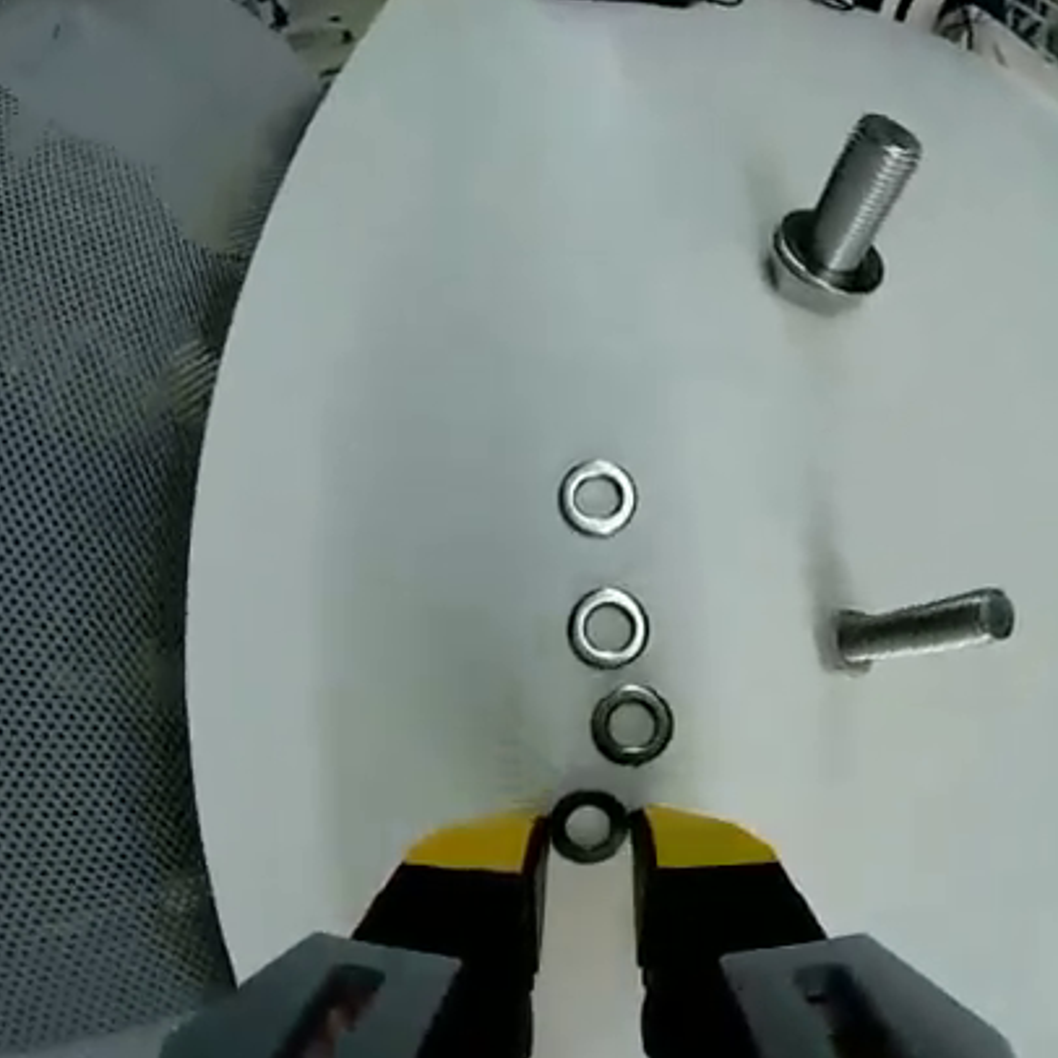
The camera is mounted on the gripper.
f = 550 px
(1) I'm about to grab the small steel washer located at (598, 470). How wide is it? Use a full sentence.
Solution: Measured across, the small steel washer located at (598, 470) comes to 18 mm.
